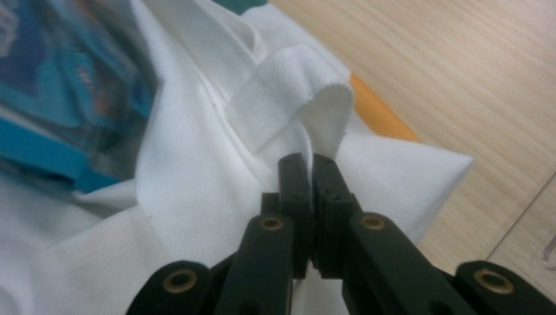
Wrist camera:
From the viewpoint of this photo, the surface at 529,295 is 0.051 m away.
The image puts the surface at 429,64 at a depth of 0.189 m.
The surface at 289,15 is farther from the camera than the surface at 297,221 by 0.130 m.
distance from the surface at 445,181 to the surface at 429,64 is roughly 0.113 m
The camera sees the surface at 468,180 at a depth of 0.161 m.
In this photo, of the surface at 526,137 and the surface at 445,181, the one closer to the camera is the surface at 445,181.
